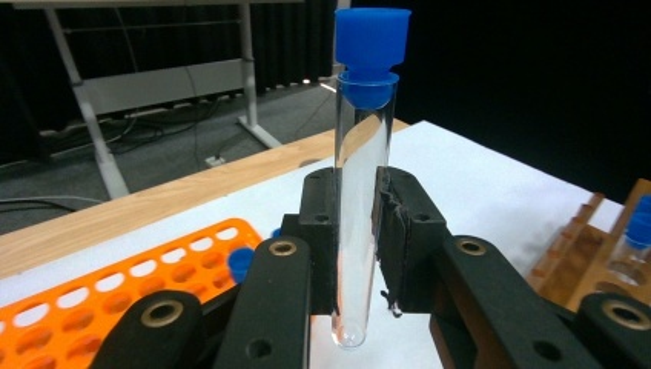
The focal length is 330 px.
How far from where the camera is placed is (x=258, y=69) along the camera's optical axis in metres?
2.258

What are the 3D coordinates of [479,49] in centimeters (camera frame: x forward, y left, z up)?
(102.6, -48.2, 41.7)

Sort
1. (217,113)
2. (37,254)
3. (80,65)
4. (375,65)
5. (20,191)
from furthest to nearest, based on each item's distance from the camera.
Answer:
(217,113) > (80,65) > (20,191) > (37,254) > (375,65)

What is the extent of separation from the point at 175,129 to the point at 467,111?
59.18 inches

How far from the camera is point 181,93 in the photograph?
5.310 ft

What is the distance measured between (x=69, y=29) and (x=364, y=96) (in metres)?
1.811

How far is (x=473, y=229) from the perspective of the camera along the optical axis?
0.380 metres

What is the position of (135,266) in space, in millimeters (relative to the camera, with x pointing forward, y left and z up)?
(253, 144, -63)

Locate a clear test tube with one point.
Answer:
[361, 154]

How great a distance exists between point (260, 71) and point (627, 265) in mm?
2306

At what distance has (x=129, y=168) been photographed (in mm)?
1516

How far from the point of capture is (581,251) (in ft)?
1.118

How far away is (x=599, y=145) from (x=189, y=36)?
1.870 metres

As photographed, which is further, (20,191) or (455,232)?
(20,191)

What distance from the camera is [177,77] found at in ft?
5.137

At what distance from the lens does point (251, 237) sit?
0.924ft

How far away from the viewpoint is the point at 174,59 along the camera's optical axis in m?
1.805

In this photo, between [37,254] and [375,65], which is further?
[37,254]
